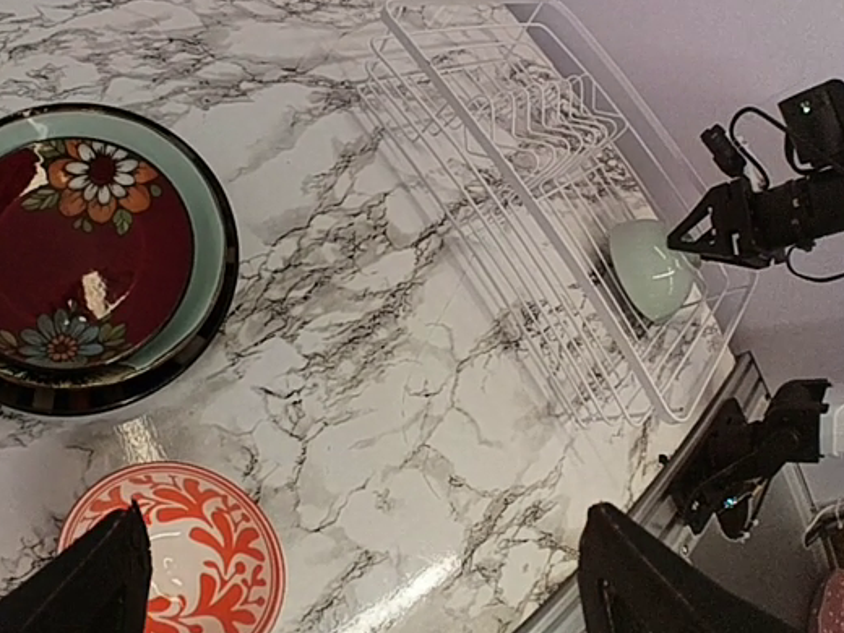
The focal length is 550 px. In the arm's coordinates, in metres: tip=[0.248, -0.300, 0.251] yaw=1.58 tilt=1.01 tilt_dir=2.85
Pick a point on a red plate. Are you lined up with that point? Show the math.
Red plate: pixel (67, 247)
Where the gripper would land if it went straight down: (194, 535)
Offset right in the picture ≈ -0.099 m
Offset up in the picture ≈ 0.159 m
Picture right, in the arm's axes = (cos(yaw), sin(yaw)) = (cos(1.58), sin(1.58)) = (-0.009, 1.000)
Picture up, in the arm's axes = (-sin(yaw), cos(yaw)) = (-1.000, -0.009)
Move = offset right * picture right + offset up * picture up = -0.099 * (-0.009, 1.000) + 0.159 * (-1.000, -0.009) = (-0.158, -0.100) m
New position = tip + move = (0.248, -0.300) + (-0.158, -0.100) = (0.090, -0.400) m
Distance to move = sqrt((-0.158)^2 + (-0.100)^2) = 0.187 m
Lined up (within 0.02 m)? 0.187 >= 0.02, so no
